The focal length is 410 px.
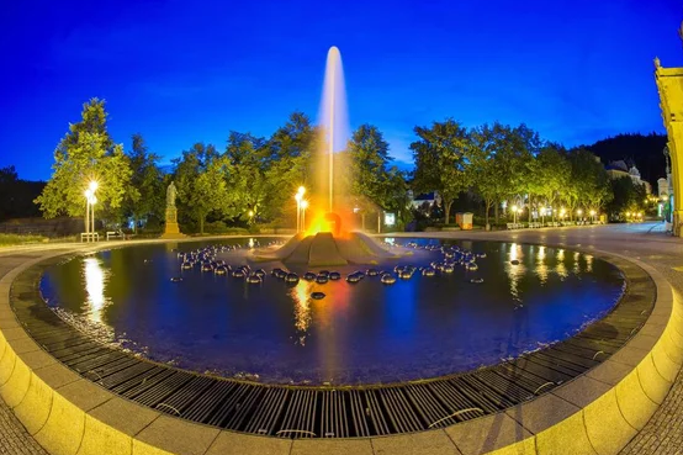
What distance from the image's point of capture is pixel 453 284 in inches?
502

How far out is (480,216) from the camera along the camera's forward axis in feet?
228

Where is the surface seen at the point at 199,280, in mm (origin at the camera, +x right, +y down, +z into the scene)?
(-4774, 1775, 13894)

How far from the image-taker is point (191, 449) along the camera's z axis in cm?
355

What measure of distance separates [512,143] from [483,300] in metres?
46.8

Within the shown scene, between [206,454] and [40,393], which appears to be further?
[40,393]

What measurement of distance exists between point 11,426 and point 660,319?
31.7 feet

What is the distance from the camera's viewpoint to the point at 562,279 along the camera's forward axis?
1361 centimetres

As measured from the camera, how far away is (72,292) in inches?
464

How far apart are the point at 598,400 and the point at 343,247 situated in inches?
566

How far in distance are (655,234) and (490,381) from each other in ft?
130

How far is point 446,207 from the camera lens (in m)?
51.2

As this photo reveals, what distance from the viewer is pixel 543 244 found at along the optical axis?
27123mm

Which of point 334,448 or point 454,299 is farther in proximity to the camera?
point 454,299

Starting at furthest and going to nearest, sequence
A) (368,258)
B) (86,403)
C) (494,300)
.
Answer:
(368,258), (494,300), (86,403)

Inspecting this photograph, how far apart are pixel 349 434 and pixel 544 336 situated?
471 cm

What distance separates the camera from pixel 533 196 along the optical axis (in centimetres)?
7231

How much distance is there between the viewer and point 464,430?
12.4 ft

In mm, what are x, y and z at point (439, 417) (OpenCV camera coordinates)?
(1065, 2057, 4477)

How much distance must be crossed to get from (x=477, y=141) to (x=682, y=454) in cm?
4968

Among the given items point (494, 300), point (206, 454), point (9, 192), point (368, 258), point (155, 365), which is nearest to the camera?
point (206, 454)

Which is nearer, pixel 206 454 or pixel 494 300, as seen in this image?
pixel 206 454

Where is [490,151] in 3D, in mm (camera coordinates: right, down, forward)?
(18274, -9405, 50324)
